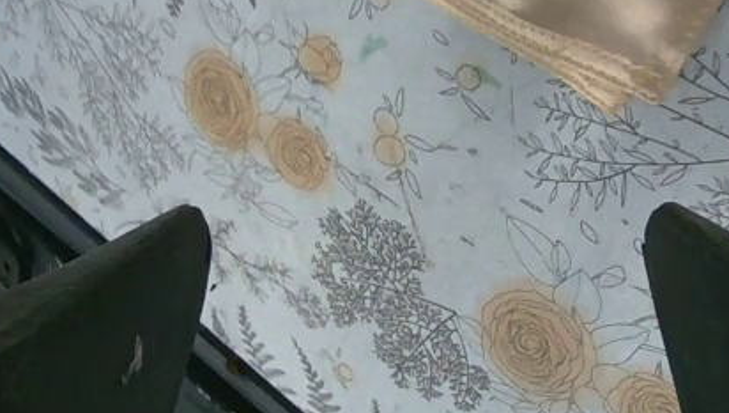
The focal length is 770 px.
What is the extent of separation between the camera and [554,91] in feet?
0.69

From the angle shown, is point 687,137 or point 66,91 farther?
point 66,91

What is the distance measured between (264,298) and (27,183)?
17.7 cm

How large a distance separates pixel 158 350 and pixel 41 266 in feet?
1.11

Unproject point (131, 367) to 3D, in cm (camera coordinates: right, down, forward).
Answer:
(-3.3, 2.3, 11.7)

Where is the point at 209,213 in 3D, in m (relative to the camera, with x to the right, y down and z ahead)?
(-0.064, 0.002, 0.327)

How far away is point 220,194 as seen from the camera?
31.8 cm

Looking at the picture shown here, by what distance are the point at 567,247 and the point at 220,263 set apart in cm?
16.3

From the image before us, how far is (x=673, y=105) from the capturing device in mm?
189

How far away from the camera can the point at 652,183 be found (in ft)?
0.66

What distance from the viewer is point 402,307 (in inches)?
10.95

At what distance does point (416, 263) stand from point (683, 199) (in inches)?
3.82

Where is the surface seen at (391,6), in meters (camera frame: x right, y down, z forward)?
(0.009, -0.062, 0.232)

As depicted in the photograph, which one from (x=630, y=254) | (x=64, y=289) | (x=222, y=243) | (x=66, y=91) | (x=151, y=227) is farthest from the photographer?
(x=66, y=91)

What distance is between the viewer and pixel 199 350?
37.2cm

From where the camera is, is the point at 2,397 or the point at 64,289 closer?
the point at 2,397

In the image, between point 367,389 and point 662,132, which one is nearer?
point 662,132

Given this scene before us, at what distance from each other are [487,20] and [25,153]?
11.25 inches

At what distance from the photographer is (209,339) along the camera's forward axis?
364 millimetres

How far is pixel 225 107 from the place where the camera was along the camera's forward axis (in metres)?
0.30

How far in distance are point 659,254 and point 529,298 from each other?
0.339 feet

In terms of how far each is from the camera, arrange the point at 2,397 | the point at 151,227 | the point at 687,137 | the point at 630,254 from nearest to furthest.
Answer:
1. the point at 2,397
2. the point at 151,227
3. the point at 687,137
4. the point at 630,254

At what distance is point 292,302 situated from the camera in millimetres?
315
